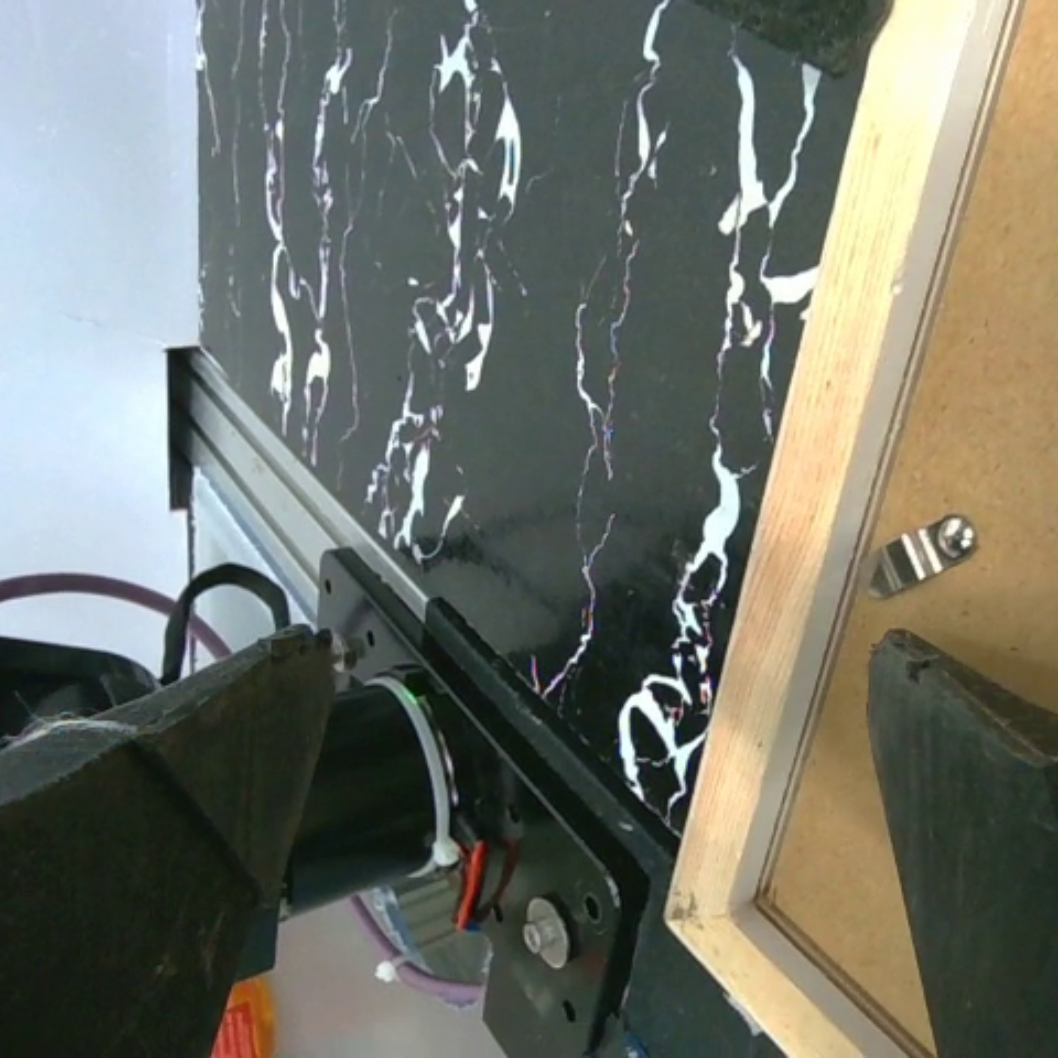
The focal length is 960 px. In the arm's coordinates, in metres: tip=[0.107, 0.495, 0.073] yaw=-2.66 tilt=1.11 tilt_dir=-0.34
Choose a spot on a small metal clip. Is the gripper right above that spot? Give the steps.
Small metal clip: pixel (933, 545)
Spot straight below the gripper: (744, 620)
Gap right in the image ≈ 0.031 m
Gap up in the image ≈ 0.016 m
Image right, in the arm's axes = (cos(yaw), sin(yaw)) = (cos(-2.66), sin(-2.66)) = (-0.886, -0.463)
Image up, in the arm's axes = (-sin(yaw), cos(yaw)) = (0.463, -0.886)
Move = gap right × image right + gap up × image up = 0.031 × (-0.886, -0.463) + 0.016 × (0.463, -0.886) = (-0.020, -0.029) m
Target = tip + move = (0.107, 0.495) + (-0.020, -0.029) = (0.087, 0.466) m
Distance to move = √((-0.020)² + (-0.029)²) = 0.035 m
Lined up (within 0.02 m)? 0.035 ≥ 0.02, so no
